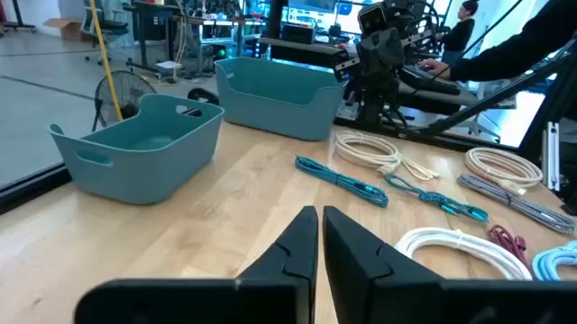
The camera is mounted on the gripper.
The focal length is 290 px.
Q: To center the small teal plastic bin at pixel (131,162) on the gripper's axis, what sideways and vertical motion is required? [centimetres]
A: The in-plane displacement from the gripper axis to the small teal plastic bin at pixel (131,162) amounts to 18.0 centimetres to the left and 4.7 centimetres down.
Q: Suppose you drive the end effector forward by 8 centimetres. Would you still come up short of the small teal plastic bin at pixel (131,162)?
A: Yes
